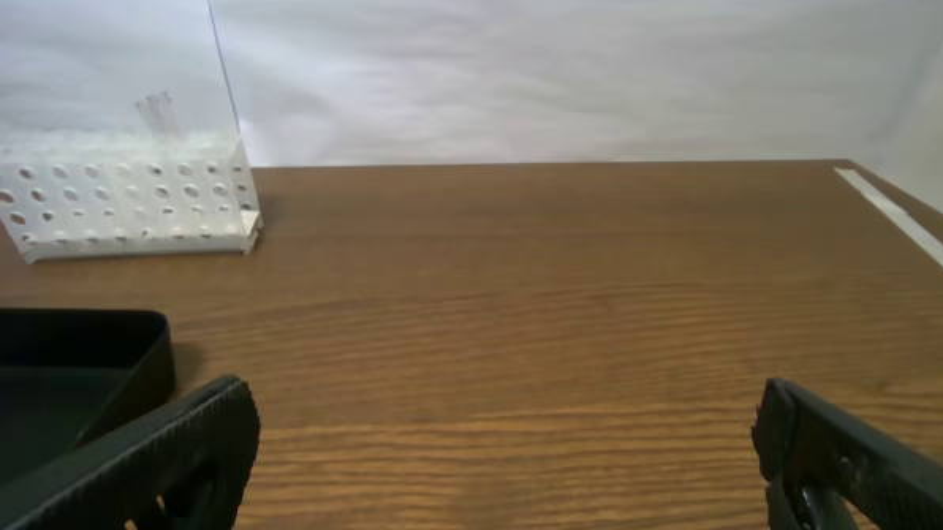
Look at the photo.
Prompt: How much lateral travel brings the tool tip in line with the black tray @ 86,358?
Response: 26.7 cm left.

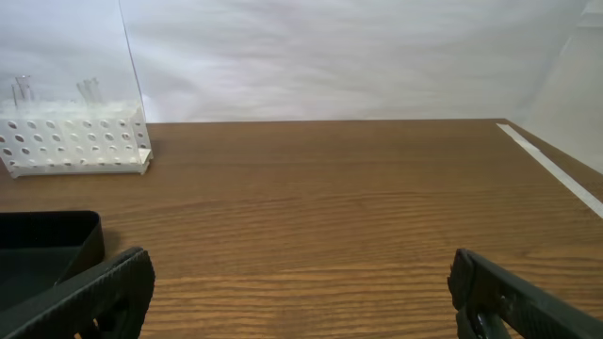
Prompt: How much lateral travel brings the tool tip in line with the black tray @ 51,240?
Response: 26.6 cm left.

